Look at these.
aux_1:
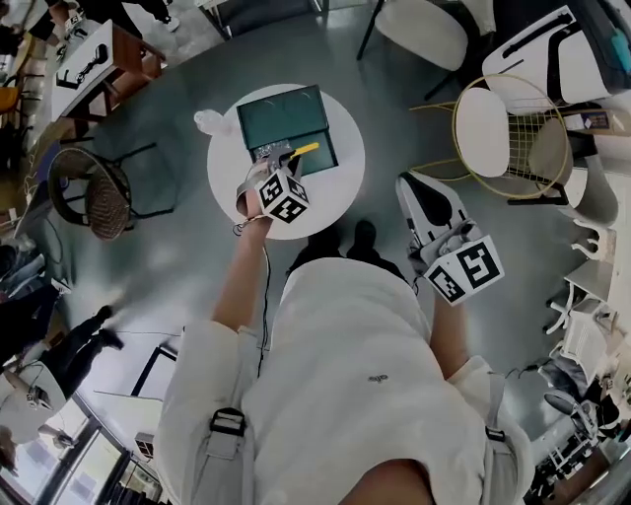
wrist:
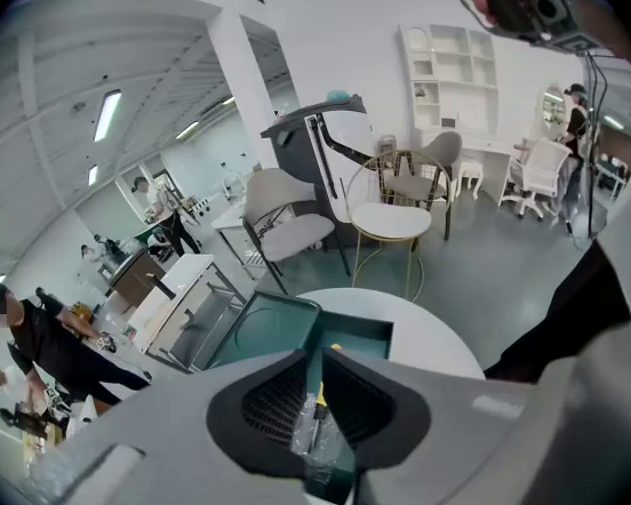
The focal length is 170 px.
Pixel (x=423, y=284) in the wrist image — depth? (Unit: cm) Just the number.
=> 100.7
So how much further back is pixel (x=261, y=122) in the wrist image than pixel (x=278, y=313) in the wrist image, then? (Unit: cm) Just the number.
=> 108.1
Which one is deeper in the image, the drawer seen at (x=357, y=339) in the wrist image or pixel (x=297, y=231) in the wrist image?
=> pixel (x=297, y=231) in the wrist image
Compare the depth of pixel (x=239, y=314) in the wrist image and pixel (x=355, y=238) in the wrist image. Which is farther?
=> pixel (x=355, y=238) in the wrist image
